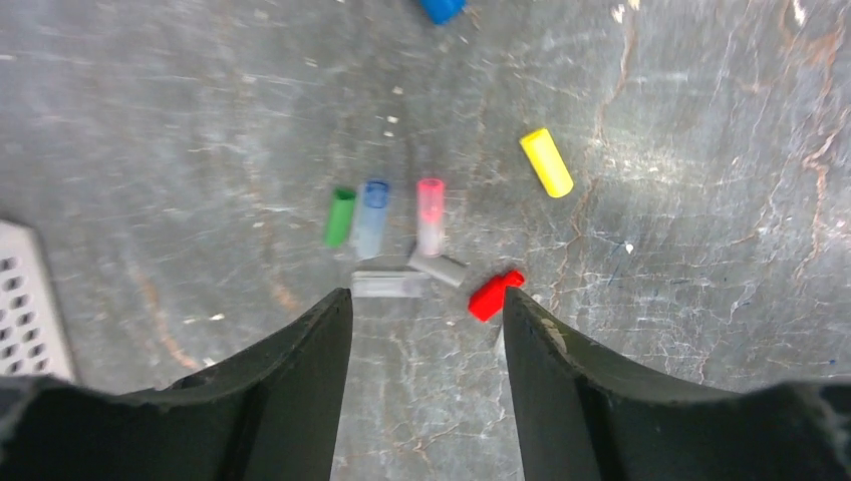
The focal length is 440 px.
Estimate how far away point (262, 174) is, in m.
0.23
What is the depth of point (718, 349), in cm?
23.5
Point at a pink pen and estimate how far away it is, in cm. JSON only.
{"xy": [430, 185], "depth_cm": 21.7}
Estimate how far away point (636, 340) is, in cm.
24.1
